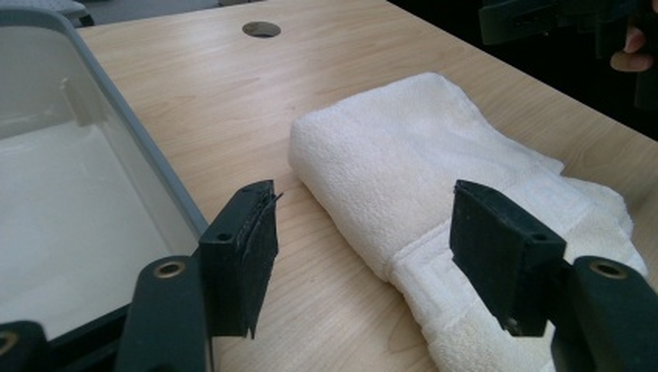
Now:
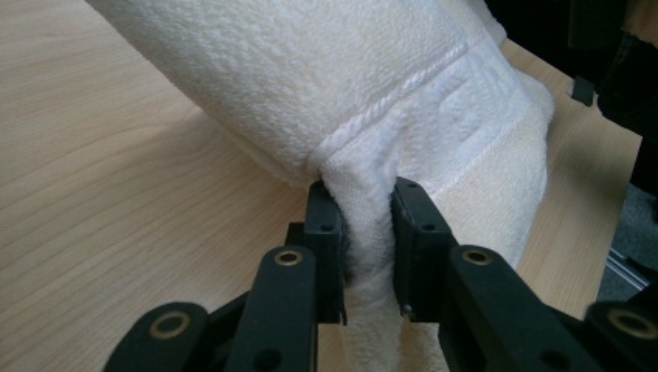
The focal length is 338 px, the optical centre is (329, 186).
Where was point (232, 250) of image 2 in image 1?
[370, 288]
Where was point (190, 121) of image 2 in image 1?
hidden
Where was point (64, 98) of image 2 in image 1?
[248, 164]
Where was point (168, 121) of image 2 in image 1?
hidden
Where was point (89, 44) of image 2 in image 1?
[261, 124]
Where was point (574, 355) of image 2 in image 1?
on the gripper
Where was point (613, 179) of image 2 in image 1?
out of view
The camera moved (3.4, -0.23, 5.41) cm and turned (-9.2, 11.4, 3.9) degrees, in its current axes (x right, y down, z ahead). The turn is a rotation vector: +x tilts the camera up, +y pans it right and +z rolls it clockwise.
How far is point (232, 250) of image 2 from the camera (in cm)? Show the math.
Match in image 1: (370, 288)
Lens distortion: small
With the camera's turn undone = (370, 288) rotated by (9.2, -11.4, -3.9) degrees = (307, 230)
Parallax in x = 307 - 232 = 75 px
Pixels from centre = 307 - 329 = -22 px
Depth = (focal length * move right - pixels from centre * move ahead) / parallax = (338 * 3.4 - (-22) * 5.41) / 75 = (1149.2 - (-119.02)) / 75 = 1268.22 / 75 = 16.9 cm
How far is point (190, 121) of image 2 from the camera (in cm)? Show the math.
Match in image 1: hidden, so can't triangulate
Estimated depth ~ 20.5 cm
